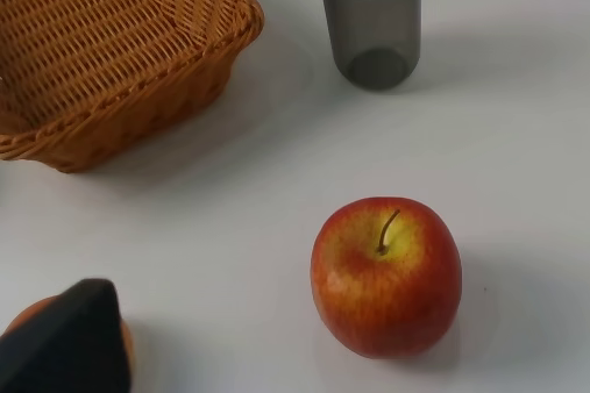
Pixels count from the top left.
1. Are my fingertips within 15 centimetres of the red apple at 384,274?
No
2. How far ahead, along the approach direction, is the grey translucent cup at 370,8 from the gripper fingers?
34.2 centimetres
